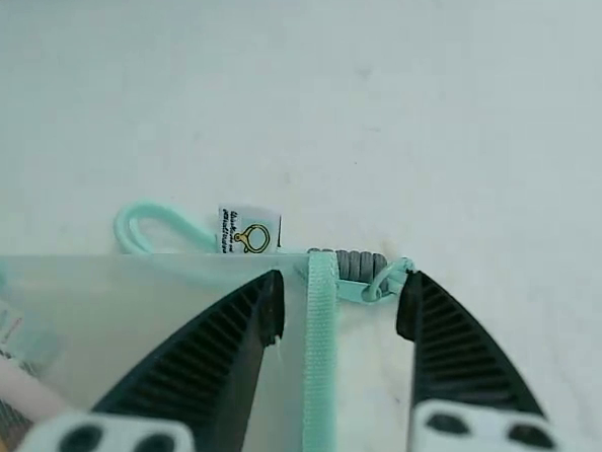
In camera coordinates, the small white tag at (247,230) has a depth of 20.3 centimeters.
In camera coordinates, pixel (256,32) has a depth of 29.6 centimeters.
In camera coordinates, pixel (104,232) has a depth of 23.1 centimeters.
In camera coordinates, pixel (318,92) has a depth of 26.5 centimeters.
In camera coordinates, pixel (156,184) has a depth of 24.3 centimeters.
